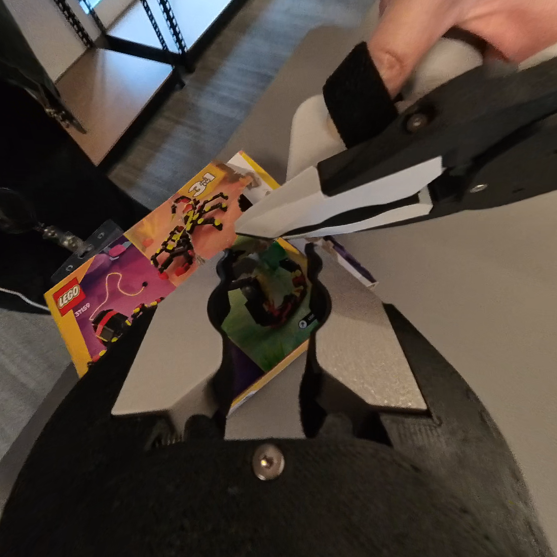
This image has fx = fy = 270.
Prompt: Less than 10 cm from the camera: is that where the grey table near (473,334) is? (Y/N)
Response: N.

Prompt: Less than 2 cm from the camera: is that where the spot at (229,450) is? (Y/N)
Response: N.

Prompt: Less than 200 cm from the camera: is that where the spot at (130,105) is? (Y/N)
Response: Y.

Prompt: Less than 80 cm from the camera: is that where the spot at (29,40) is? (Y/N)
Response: N.

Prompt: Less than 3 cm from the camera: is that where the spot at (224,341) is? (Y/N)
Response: N.

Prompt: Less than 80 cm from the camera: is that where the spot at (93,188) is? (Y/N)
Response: Y.

